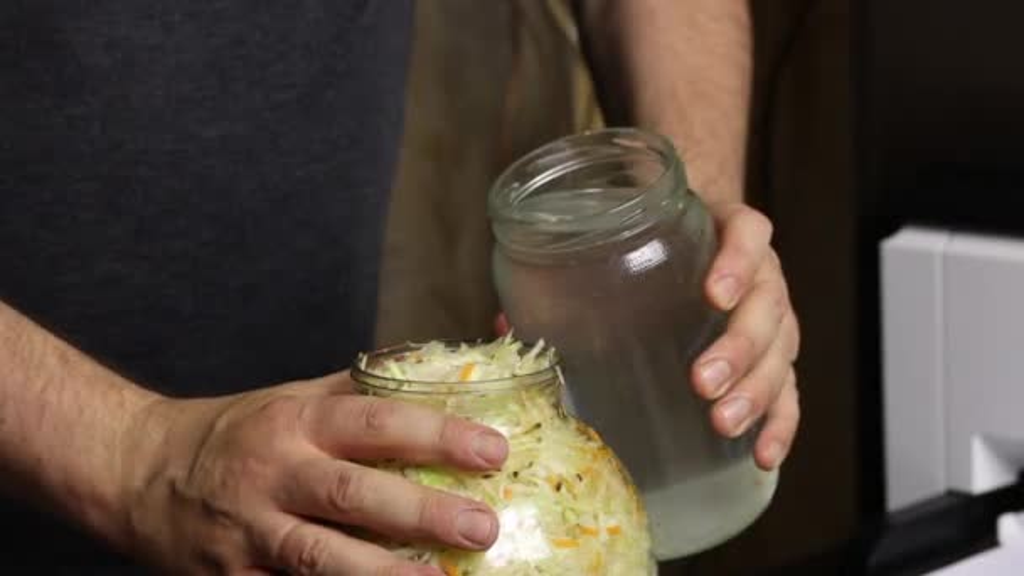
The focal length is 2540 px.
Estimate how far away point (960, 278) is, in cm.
126.6
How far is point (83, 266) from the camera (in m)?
1.229
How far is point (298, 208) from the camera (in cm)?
129.1
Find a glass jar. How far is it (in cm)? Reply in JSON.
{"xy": [627, 319], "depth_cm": 96.0}
